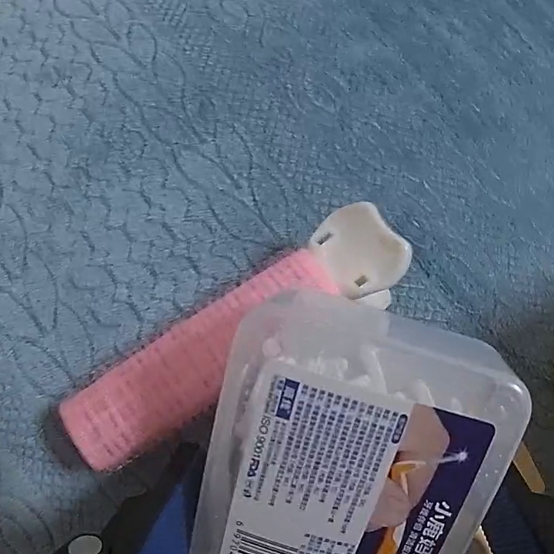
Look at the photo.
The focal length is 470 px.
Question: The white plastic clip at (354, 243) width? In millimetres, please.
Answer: 27

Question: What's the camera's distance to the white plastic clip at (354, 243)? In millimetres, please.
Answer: 131

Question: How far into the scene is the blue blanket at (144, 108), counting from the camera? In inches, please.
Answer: 5.8

